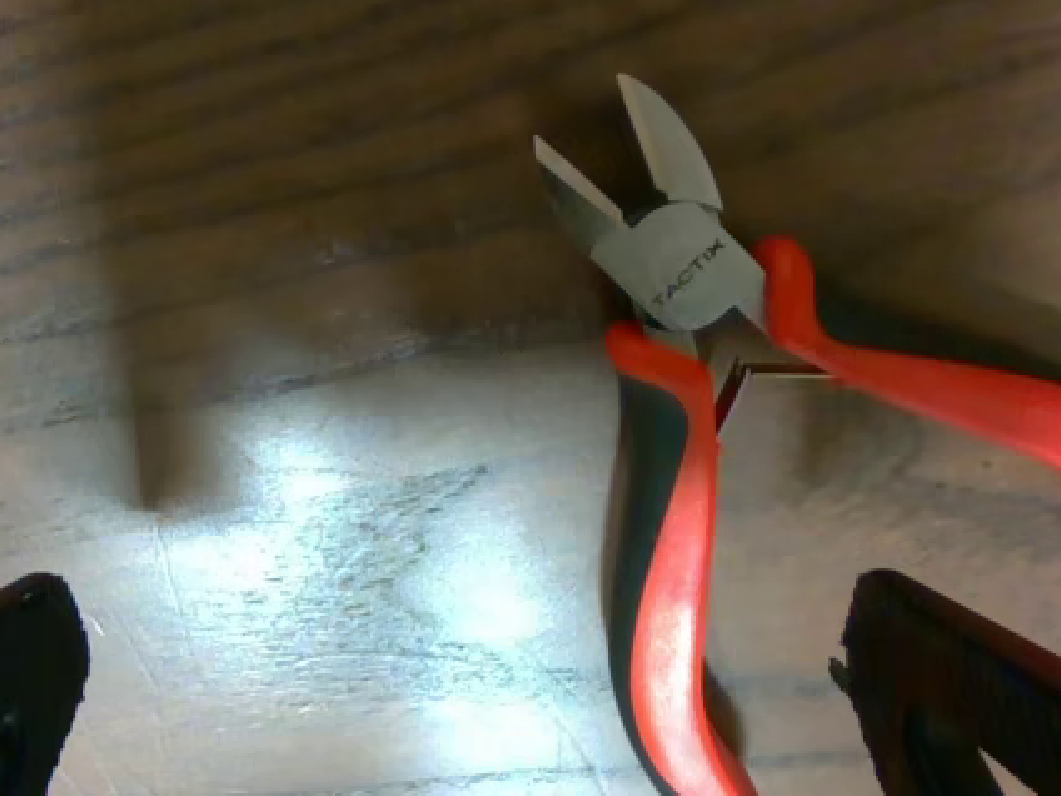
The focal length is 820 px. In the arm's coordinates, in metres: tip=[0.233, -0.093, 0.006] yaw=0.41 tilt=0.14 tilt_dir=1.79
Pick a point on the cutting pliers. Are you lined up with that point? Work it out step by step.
Cutting pliers: pixel (987, 386)
Where the gripper would land: (443, 549)
Offset right in the picture ~ 0.064 m
Offset up in the picture ~ 0.029 m
Picture right, in the arm's axes = (cos(yaw), sin(yaw)) = (cos(0.41), sin(0.41)) = (0.917, 0.399)
Picture up, in the arm's axes = (-sin(yaw), cos(yaw)) = (-0.399, 0.917)
Move = offset right * picture right + offset up * picture up = 0.064 * (0.917, 0.399) + 0.029 * (-0.399, 0.917) = (0.047, 0.052) m
New position = tip + move = (0.233, -0.093) + (0.047, 0.052) = (0.280, -0.041) m
Length of the move = sqrt(0.047**2 + 0.052**2) = 0.070 m
Lined up (within 0.02 m)? 0.070 >= 0.02, so no
